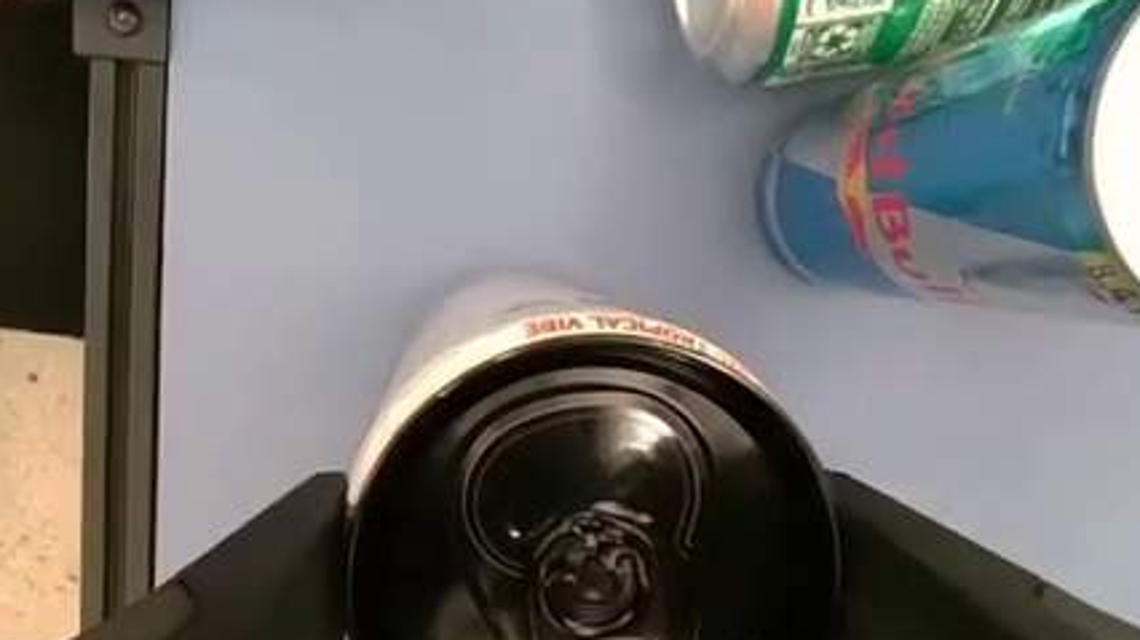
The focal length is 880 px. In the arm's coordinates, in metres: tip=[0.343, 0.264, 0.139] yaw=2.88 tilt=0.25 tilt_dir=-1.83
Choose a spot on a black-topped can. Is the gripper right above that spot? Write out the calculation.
Black-topped can: pixel (587, 582)
Spot straight below the gripper: (576, 515)
Error right in the image ≈ 0.000 m
Error up in the image ≈ -0.003 m
Image right, in the arm's axes = (cos(yaw), sin(yaw)) = (cos(2.88), sin(2.88)) = (-0.966, 0.259)
Image up, in the arm's axes = (-sin(yaw), cos(yaw)) = (-0.259, -0.966)
Move = error right · image right + error up · image up = 0.000 · (-0.966, 0.259) + (-0.003) · (-0.259, -0.966) = (0.001, 0.003) m
Goal = tip + move = (0.343, 0.264) + (0.001, 0.003) = (0.344, 0.267) m
Length of the move = √(0.001² + 0.003²) = 0.003 m
Lined up (within 0.02 m)? 0.003 < 0.02, so yes
